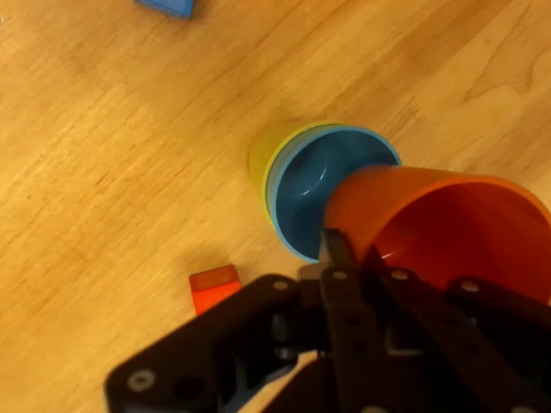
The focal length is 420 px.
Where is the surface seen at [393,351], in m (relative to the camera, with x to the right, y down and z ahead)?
(0.028, 0.034, 0.100)

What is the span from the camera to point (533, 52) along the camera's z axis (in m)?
0.349

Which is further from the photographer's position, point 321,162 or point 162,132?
point 321,162

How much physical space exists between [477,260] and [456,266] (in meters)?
0.012

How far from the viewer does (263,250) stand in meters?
0.341

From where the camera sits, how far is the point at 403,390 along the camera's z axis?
3.20 inches

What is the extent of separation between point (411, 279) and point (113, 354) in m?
0.285

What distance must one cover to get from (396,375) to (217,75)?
0.819 ft

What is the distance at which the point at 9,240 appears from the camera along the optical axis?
0.286 meters

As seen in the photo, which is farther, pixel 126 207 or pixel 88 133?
pixel 126 207

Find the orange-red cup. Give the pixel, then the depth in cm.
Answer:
[472,229], 20.5 cm

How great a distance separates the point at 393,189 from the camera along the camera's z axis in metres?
0.163

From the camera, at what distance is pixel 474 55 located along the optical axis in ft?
1.102

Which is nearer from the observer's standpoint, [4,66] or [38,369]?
[4,66]

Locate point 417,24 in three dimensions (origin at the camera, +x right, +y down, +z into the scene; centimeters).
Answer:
(10.5, -13.5, 31.5)

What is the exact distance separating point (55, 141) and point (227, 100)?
0.117m

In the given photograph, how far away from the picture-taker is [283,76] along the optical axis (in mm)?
301

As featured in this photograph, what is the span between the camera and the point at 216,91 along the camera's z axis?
292 mm
